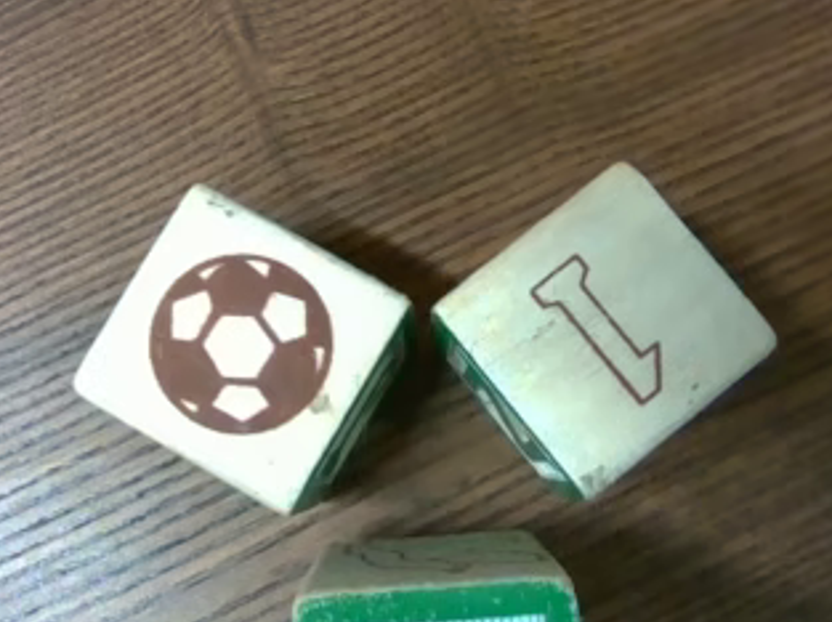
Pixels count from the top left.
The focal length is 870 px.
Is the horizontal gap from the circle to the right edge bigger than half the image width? yes
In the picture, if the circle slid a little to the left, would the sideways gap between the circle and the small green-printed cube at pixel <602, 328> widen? yes
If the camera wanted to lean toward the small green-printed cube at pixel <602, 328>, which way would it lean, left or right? right
